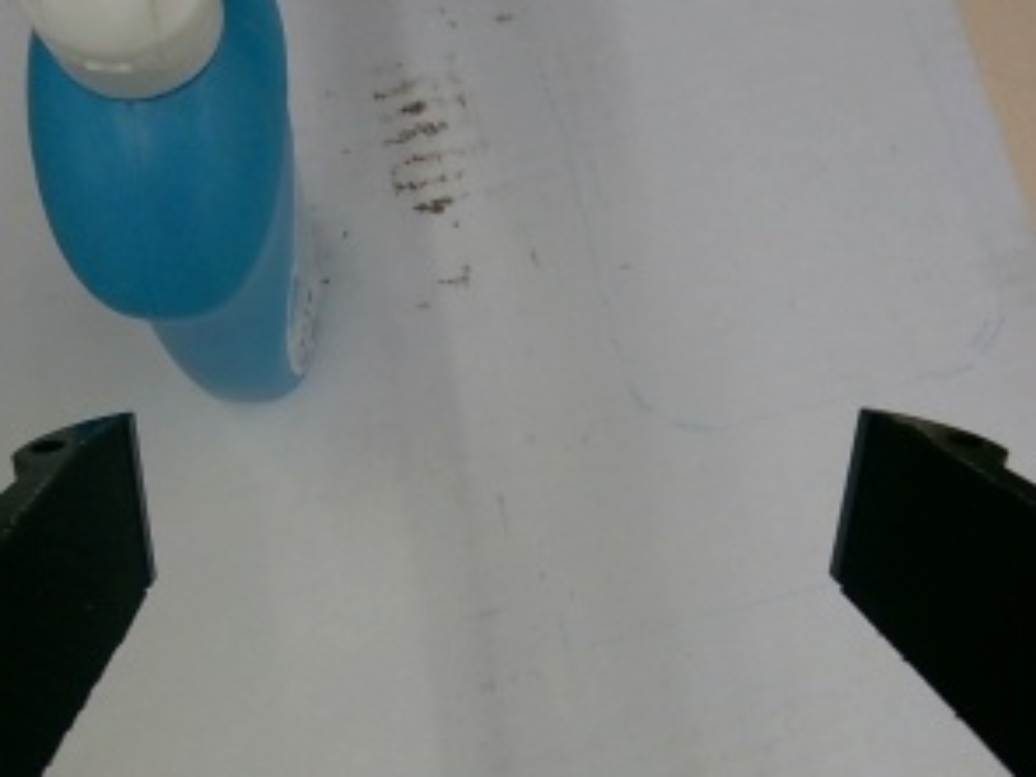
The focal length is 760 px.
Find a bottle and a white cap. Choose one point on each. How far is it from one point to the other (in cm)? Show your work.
Bottle: pixel (159, 120), depth: about 14.2 cm
White cap: pixel (127, 29), depth: about 12.6 cm
Offset in the image plane: about 0.9 cm
Depth offset = 14.2 - 12.6 = 1.6 cm
Distance = sqrt(offset in the image plane^2 + depth offset^2) = sqrt(0.9^2 + 1.6^2) = 1.8 cm
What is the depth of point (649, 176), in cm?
32.9
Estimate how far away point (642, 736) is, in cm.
29.2
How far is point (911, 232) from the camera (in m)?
0.333
